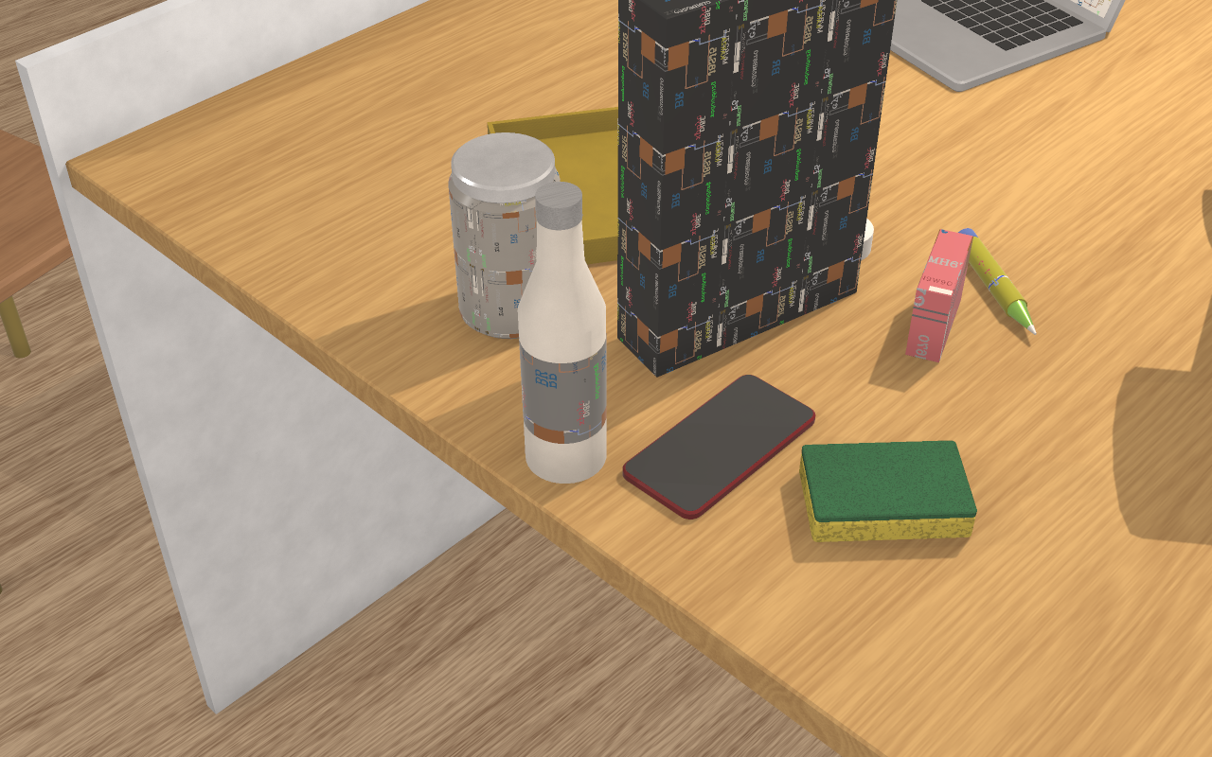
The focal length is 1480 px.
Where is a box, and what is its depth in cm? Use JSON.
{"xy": [938, 295], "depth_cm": 113.2}
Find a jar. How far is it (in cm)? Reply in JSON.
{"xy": [496, 225], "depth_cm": 111.5}
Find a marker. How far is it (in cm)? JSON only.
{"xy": [998, 282], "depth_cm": 122.2}
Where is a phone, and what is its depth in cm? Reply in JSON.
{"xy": [718, 446], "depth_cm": 109.0}
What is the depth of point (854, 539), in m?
1.027
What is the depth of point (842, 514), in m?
1.013
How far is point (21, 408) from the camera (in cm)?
240.2
